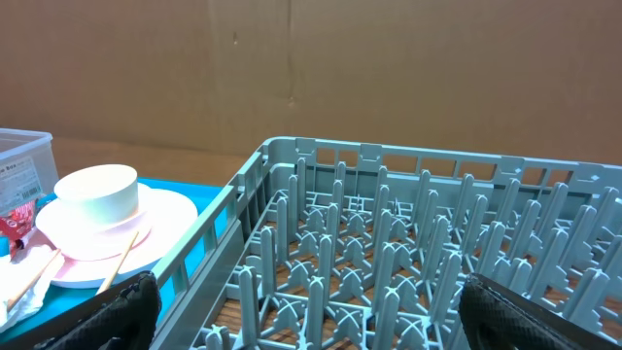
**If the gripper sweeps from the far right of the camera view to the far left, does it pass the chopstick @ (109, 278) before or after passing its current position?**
after

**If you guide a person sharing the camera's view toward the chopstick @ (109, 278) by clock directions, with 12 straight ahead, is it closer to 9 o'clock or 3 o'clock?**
9 o'clock

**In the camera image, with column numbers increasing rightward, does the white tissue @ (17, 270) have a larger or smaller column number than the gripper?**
smaller

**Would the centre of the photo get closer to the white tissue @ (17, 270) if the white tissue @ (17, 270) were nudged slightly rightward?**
yes

